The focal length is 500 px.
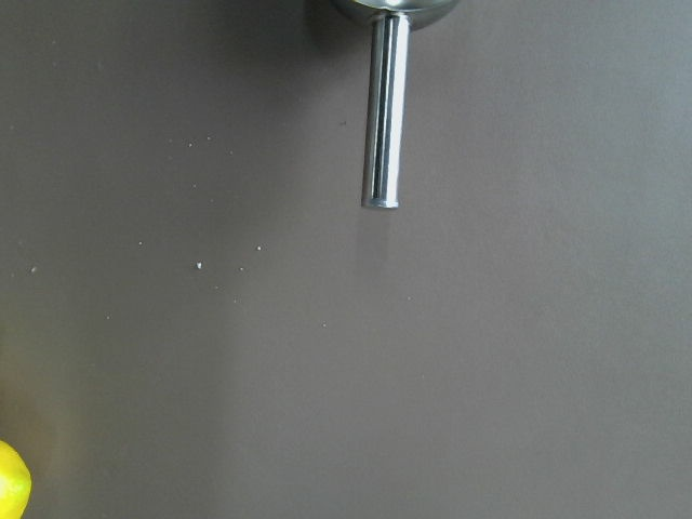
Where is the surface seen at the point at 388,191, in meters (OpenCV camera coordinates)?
(0.020, -0.032, 0.240)

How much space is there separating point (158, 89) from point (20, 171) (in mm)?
94

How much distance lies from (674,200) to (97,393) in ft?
1.211

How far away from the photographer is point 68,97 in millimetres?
284

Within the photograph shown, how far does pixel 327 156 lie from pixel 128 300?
0.480 feet

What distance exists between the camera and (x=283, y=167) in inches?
11.52

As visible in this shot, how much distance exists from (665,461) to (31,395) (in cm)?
40.1

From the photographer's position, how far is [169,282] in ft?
0.978

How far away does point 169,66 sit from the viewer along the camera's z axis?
28.4cm

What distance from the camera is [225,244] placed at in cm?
29.7

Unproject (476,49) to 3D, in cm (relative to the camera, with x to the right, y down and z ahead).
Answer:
(7.4, -12.1, 28.9)

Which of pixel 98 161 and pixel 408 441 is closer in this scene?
pixel 98 161

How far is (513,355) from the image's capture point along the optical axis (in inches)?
12.21

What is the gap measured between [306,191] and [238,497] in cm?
19.6

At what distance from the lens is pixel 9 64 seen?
281 millimetres

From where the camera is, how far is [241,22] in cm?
28.3

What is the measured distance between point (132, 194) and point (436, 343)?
202mm

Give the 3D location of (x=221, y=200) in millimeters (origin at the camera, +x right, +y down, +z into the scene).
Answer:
(-74, -34, 294)

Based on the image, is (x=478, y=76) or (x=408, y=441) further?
(x=408, y=441)

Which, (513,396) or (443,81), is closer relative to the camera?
(443,81)

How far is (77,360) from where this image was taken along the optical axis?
30.2 cm
